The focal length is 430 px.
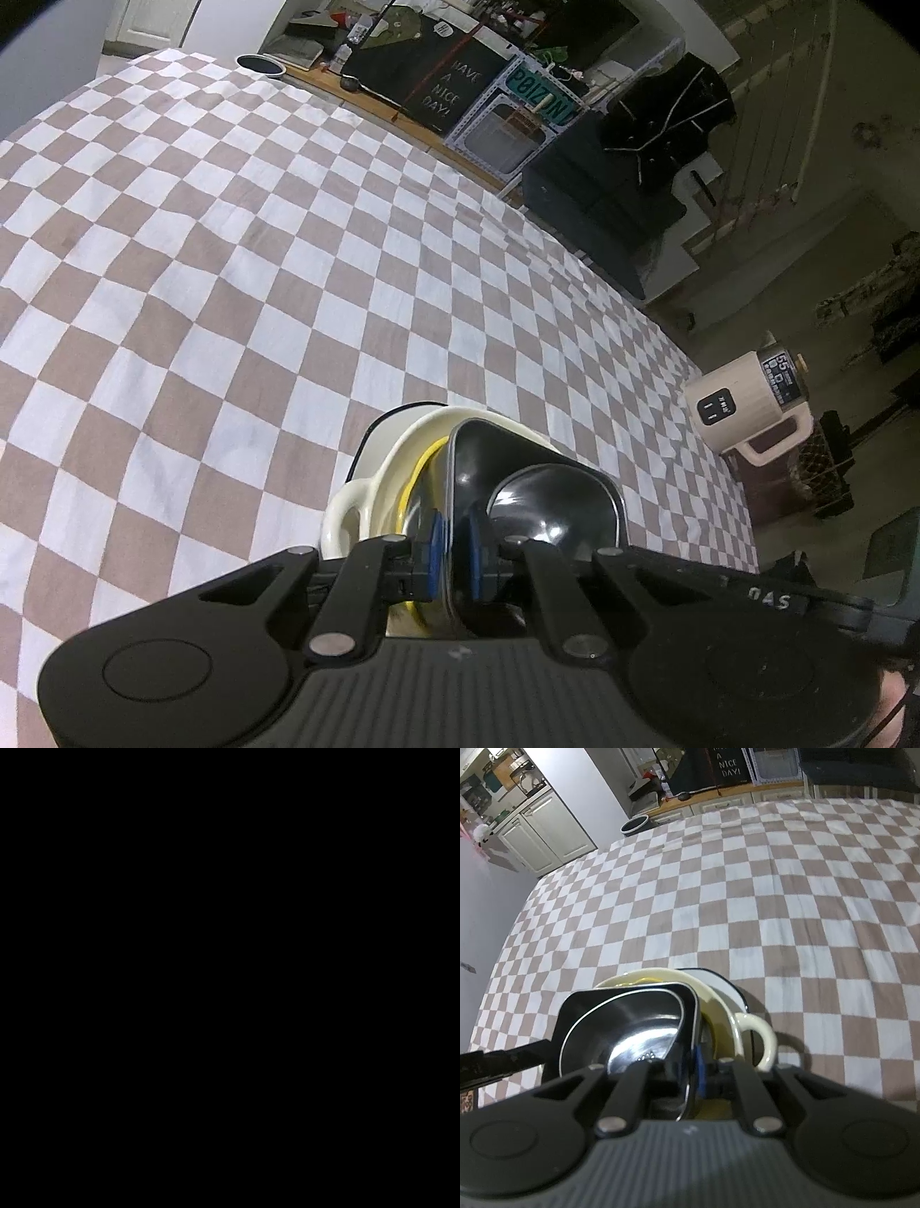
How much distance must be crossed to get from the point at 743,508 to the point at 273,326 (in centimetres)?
84.7

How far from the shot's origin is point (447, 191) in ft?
1.590

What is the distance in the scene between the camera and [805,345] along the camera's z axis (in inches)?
79.38

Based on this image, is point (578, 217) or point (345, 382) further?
point (578, 217)

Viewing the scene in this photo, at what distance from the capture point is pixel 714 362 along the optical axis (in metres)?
2.693

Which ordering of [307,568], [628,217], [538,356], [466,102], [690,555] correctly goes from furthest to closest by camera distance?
[628,217]
[466,102]
[690,555]
[538,356]
[307,568]

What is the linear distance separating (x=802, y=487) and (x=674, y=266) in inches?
56.69

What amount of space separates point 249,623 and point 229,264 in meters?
0.275

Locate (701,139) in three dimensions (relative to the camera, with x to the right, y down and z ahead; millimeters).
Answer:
(1157, -1343, 1484)

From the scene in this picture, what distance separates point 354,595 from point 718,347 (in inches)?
129.50

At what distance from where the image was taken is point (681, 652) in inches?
2.09

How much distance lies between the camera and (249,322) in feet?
0.829

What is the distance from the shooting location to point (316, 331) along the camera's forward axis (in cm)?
28.4

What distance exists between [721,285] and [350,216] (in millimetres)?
2937

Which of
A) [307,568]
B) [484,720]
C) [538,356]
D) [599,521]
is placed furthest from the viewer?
[538,356]

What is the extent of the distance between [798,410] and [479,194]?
0.627 meters

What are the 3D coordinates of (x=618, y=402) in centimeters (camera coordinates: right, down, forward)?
(19.9, -2.3, 51.5)

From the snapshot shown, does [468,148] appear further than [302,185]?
Yes

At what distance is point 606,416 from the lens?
481 millimetres

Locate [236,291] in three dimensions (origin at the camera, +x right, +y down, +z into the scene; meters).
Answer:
(-0.151, -0.088, 0.255)

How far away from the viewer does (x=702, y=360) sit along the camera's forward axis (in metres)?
2.793

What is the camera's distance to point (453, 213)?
46.9cm

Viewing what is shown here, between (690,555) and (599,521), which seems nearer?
(599,521)
